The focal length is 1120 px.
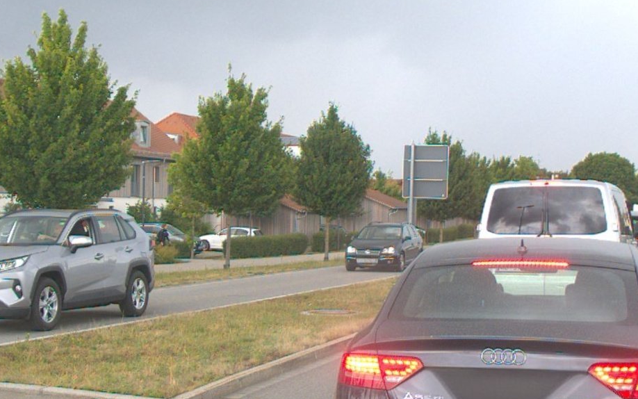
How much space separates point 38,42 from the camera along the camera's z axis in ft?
99.4

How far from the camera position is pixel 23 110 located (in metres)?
29.5

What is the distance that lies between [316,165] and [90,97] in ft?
76.1

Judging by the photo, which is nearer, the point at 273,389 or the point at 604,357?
the point at 604,357

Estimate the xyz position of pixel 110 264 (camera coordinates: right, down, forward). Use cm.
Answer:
(-317, 94, 1692)

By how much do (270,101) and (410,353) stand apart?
121 feet

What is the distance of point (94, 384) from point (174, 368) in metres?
1.34

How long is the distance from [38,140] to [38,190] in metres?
1.33

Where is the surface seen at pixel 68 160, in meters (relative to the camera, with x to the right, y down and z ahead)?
(-6.47, -0.96, 28.63)

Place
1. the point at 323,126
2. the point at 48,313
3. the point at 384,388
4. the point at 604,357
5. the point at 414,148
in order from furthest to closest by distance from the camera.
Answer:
1. the point at 414,148
2. the point at 323,126
3. the point at 48,313
4. the point at 384,388
5. the point at 604,357

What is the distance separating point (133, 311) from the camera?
1768cm

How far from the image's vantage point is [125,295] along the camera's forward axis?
57.0 ft

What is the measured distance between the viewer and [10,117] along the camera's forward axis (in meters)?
28.4

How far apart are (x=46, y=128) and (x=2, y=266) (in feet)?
47.4

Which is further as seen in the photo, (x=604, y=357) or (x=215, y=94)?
(x=215, y=94)

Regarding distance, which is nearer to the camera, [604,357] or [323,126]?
[604,357]

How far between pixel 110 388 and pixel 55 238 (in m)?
8.97

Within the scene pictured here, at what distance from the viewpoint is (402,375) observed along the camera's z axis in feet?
16.5

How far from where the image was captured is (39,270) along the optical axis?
49.3 feet

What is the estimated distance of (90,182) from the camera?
2917 cm

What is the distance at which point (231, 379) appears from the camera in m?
10.1

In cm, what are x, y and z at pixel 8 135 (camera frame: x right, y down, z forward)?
(-803, -157, 2865)

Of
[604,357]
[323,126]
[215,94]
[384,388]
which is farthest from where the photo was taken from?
[323,126]
